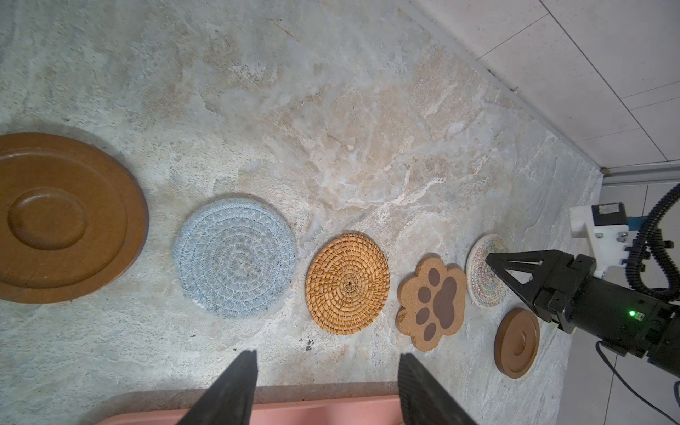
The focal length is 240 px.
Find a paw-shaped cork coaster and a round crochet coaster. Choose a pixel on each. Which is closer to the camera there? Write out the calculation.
Paw-shaped cork coaster: at (411, 294), depth ≈ 30.0 cm
Round crochet coaster: at (235, 257), depth ≈ 21.7 cm
Comparison: 21.7 < 30.0
Answer: round crochet coaster
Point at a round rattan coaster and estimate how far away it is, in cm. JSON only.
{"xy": [347, 284], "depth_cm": 26.4}
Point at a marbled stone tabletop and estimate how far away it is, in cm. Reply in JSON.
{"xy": [330, 110], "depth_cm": 25.2}
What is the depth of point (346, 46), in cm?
25.5
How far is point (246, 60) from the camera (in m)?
0.217
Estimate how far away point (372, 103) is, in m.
0.271
